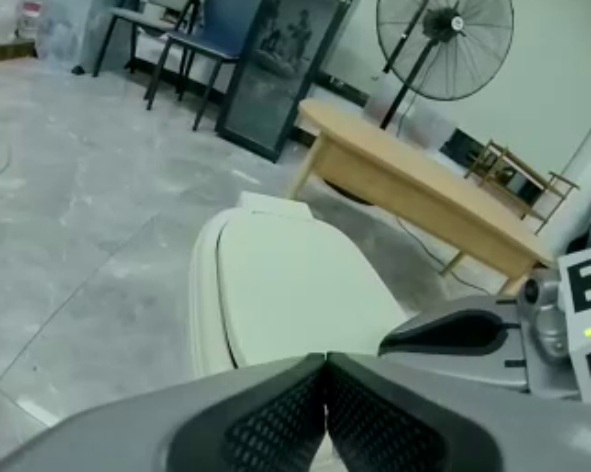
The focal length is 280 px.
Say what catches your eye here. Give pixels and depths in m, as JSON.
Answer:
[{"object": "bin", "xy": [204, 314], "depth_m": 0.217}, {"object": "fan", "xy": [446, 21], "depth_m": 0.992}]

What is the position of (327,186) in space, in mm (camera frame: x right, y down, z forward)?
(181, -283, 1551)

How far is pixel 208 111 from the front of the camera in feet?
5.544

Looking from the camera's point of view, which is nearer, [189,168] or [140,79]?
[189,168]

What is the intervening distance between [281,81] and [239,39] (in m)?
0.496

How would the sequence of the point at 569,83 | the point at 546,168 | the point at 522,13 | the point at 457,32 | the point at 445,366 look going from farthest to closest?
the point at 546,168 → the point at 569,83 → the point at 522,13 → the point at 457,32 → the point at 445,366

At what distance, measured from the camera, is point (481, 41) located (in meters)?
0.982

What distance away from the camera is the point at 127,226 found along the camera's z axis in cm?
75.1

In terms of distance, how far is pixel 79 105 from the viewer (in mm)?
1114

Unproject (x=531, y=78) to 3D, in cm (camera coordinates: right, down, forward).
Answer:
(170.6, -115.0, 141.7)

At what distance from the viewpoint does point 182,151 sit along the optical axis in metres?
1.187

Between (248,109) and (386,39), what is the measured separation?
2.597 ft

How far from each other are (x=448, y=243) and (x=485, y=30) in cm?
113.9

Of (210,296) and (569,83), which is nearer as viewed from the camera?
(210,296)

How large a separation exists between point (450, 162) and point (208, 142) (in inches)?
71.02

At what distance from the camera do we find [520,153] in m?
1.724

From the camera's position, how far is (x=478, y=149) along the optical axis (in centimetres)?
186.2

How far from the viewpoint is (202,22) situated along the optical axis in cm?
139.0
